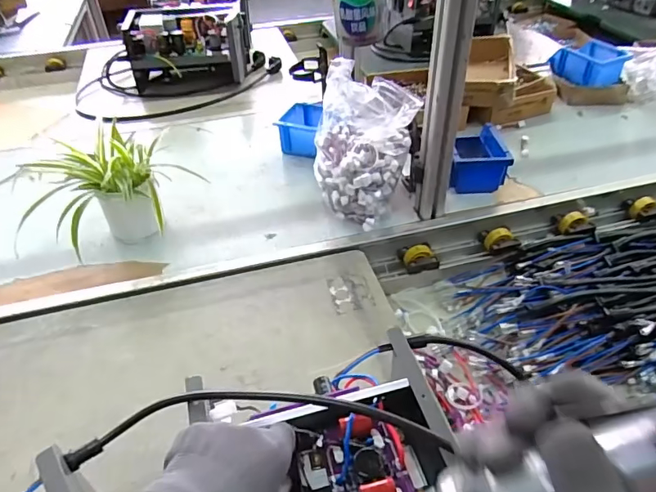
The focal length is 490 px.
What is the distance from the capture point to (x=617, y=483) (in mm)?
206

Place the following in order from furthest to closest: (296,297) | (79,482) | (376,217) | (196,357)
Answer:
(376,217), (296,297), (196,357), (79,482)

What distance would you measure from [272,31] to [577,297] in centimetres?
129.0

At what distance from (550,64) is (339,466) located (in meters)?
1.127

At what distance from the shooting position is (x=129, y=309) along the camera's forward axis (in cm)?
69.4

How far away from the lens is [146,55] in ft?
3.899

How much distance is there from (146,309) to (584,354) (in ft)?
2.009

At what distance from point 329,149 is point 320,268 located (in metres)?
0.195

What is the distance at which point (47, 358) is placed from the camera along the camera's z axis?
0.638 m

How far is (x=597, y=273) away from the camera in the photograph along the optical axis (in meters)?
0.756

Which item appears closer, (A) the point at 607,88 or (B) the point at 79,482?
(B) the point at 79,482

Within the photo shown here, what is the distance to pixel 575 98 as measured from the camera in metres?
1.114

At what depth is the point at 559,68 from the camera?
1157 millimetres

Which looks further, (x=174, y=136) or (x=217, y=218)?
(x=174, y=136)

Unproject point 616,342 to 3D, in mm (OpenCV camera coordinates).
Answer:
(397, 133, 671)

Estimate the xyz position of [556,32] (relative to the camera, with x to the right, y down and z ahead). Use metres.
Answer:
(0.765, -0.715, 1.631)

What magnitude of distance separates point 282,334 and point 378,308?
142 mm

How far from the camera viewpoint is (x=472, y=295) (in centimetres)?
80.5

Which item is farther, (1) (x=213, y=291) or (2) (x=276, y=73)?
(2) (x=276, y=73)

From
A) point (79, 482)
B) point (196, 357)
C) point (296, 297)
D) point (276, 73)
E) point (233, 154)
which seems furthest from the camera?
point (276, 73)

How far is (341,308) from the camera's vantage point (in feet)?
2.282

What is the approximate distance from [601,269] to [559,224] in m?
0.122

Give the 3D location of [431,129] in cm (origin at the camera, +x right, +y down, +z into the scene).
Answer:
(15.2, -17.1, 71.6)
